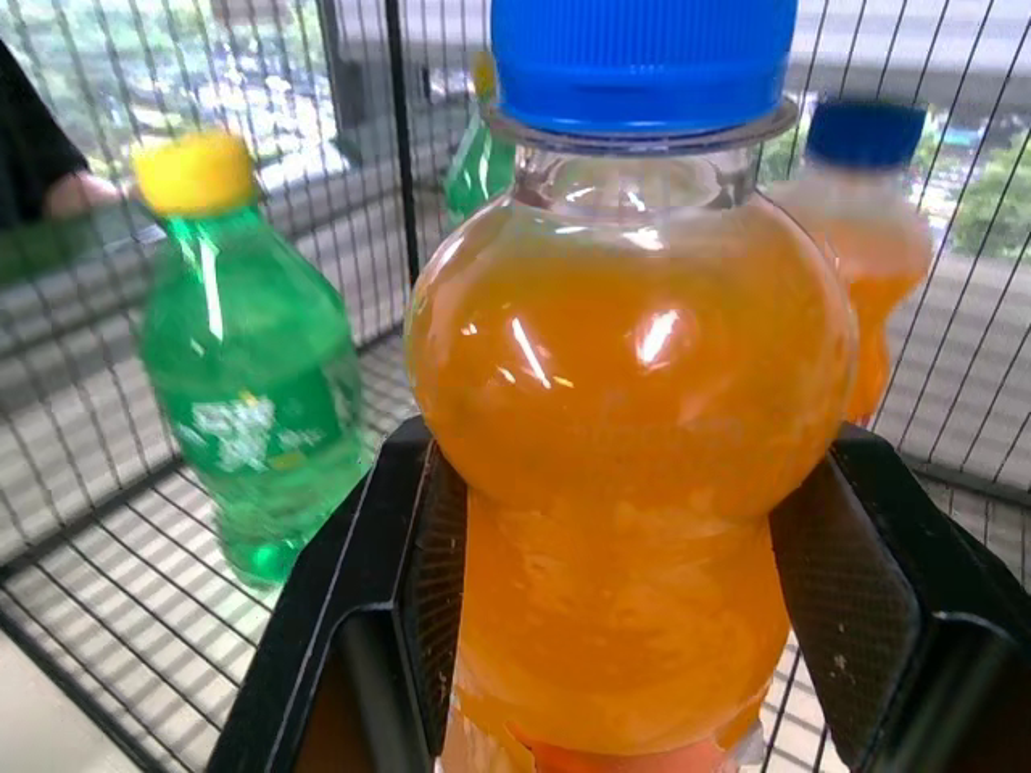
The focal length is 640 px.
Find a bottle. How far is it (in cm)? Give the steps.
Pixel: (248, 350)
Opposite edges: (154, 390), (344, 314)
Span in pixels = √((344 - 154)² + (390 - 314)²) = 205 px
Actual span ≈ 6.2 cm
Distance from the camera = focal length · actual span / span in pixels = 640 · 6.2 / 205 = 19.4 cm
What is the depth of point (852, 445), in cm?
7.6
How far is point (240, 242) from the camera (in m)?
0.183
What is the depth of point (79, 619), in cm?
24.2
